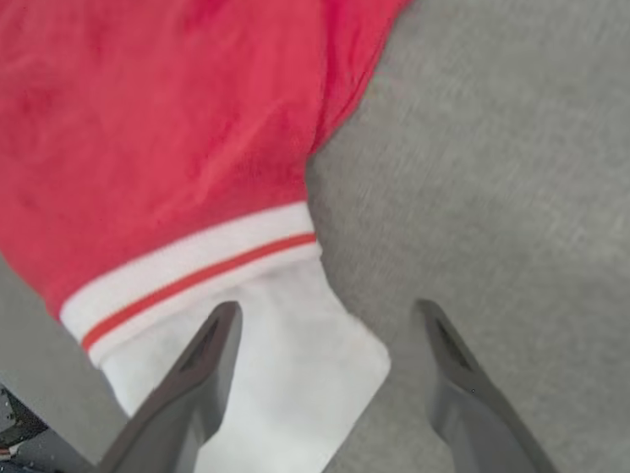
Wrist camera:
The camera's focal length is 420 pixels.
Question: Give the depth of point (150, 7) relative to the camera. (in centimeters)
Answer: I'd say 14.5 cm.

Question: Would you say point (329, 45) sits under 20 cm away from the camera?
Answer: Yes.

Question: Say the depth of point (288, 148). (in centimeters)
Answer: Roughly 13.2 cm from the viewpoint.

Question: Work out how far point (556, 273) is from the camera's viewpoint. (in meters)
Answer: About 0.122 m from the camera.

